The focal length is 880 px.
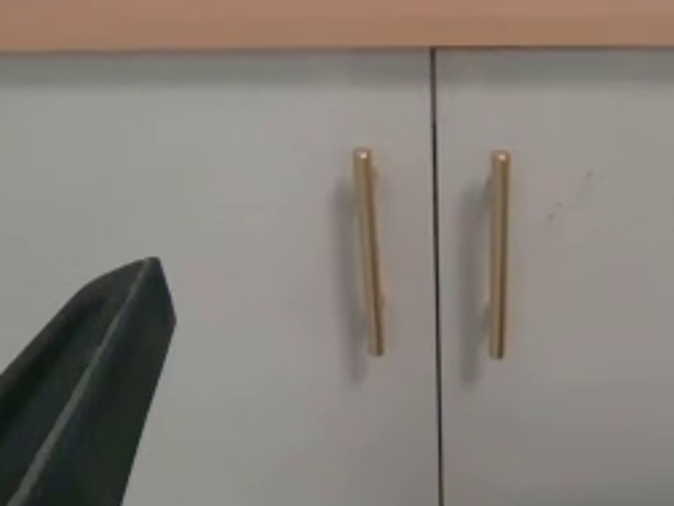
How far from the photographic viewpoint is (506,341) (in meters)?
0.603

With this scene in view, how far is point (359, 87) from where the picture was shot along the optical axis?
514 mm

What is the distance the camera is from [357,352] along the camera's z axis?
624mm

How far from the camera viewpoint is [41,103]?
1.789ft

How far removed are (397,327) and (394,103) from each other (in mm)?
166

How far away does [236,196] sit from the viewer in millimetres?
565

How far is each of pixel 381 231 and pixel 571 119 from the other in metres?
0.139

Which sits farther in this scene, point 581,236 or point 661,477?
point 661,477

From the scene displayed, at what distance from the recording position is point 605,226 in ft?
1.786

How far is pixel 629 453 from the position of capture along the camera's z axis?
2.131 ft

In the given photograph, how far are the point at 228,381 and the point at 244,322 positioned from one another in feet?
0.189

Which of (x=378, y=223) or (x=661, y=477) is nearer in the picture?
(x=378, y=223)

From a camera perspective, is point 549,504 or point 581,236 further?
point 549,504

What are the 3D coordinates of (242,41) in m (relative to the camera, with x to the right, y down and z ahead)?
(-0.050, -0.116, 0.504)

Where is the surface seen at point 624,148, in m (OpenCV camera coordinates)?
(0.173, -0.062, 0.514)

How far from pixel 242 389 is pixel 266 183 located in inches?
6.93

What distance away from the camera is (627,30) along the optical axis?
471 mm

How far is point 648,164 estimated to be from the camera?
0.518 meters

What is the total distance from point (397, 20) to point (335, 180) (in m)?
0.109

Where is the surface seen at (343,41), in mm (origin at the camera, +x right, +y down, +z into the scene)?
(6, -115, 496)

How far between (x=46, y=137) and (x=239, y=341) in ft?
0.601
